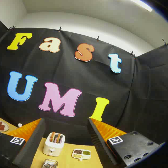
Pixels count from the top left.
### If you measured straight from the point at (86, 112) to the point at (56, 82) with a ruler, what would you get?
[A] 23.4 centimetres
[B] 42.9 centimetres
B

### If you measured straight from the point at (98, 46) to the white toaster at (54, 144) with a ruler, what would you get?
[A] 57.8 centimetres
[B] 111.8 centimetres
B

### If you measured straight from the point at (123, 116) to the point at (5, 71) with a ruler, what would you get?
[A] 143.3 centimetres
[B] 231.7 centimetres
A

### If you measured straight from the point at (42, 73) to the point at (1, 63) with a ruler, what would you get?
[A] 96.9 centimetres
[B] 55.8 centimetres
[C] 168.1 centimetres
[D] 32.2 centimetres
B

